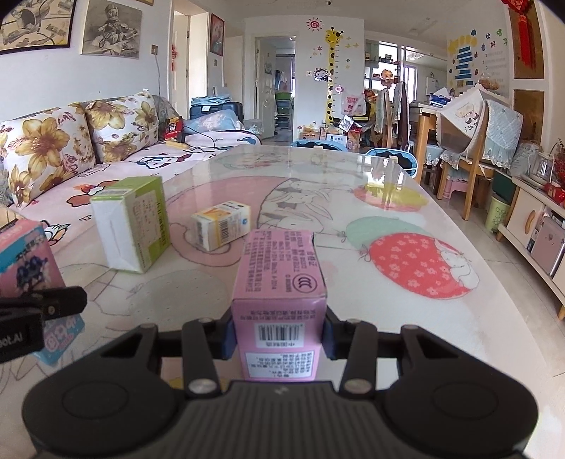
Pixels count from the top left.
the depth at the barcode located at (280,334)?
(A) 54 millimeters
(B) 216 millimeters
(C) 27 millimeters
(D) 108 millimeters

(D) 108 millimeters

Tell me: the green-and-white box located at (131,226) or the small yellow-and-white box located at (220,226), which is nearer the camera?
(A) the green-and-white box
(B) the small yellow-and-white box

(A) the green-and-white box

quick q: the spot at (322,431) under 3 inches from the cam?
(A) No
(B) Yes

(B) Yes

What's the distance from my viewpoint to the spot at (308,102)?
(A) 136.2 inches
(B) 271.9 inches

(A) 136.2 inches

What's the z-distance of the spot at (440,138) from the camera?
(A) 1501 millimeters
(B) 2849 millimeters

(A) 1501 millimeters

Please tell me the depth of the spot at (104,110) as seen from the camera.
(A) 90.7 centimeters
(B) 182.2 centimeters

(A) 90.7 centimeters

